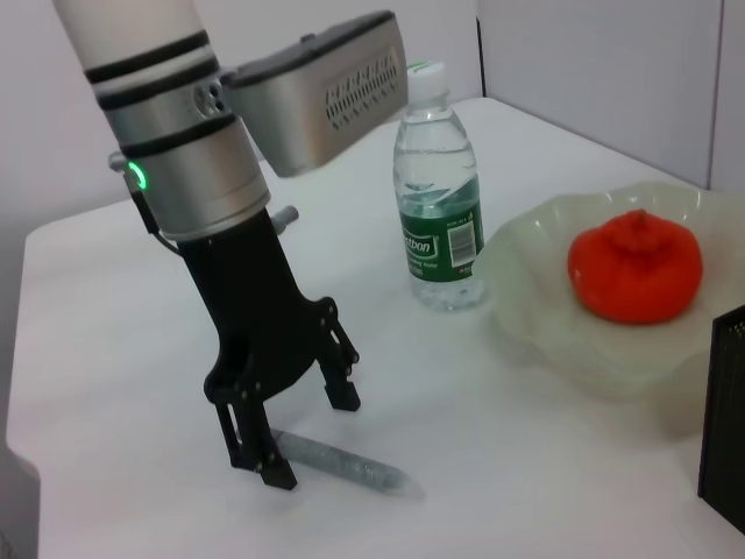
How long is the bottle near (435, 177) physically, in m? Leave out the unit.
Answer:
0.180
Does a 0.027 m opening suffice to grasp the bottle near (435, 177) across its width?
Answer:
no
